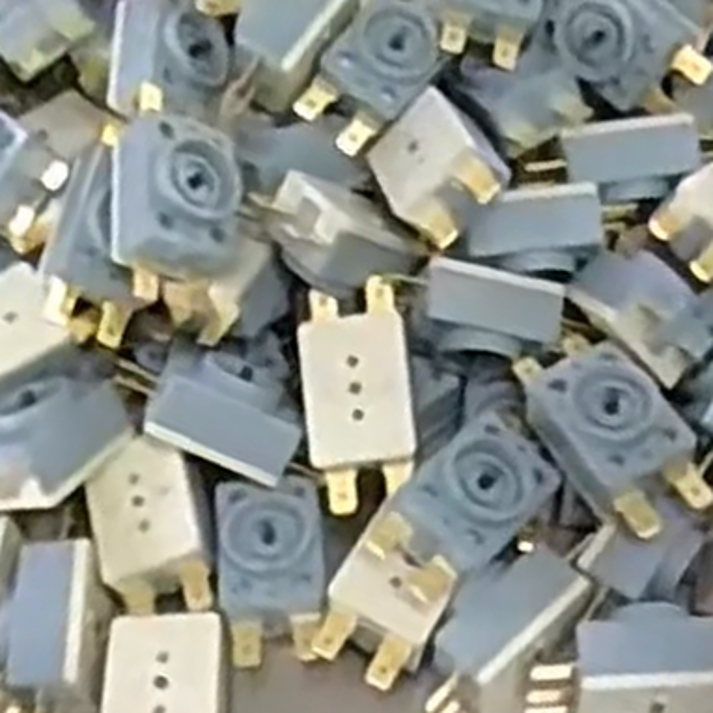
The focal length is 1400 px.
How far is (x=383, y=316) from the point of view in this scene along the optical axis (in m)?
0.359

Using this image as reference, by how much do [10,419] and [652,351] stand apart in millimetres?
160

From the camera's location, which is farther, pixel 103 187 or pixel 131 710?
pixel 103 187

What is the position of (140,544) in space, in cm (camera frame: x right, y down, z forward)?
(-5.4, 4.7, 35.1)

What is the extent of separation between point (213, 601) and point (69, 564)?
3.6 cm

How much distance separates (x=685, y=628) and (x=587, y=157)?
0.128m

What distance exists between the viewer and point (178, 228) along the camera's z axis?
34.6cm

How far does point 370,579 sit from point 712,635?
82 millimetres

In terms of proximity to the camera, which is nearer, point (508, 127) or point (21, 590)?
point (21, 590)

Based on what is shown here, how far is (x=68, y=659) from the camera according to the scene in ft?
1.092

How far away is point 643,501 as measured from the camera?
333 mm

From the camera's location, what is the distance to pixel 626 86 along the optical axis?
0.384m

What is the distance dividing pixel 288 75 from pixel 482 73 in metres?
0.054

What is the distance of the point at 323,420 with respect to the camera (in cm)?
35.0

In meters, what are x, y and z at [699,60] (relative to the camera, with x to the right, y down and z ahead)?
(0.094, -0.081, 0.381)

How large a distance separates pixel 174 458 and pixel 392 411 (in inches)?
2.25

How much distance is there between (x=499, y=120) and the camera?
0.378 meters

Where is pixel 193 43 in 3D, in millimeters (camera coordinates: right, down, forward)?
(-45, -86, 384)

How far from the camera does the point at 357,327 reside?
1.168 feet

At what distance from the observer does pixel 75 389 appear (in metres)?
0.353

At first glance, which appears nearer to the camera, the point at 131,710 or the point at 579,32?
the point at 131,710
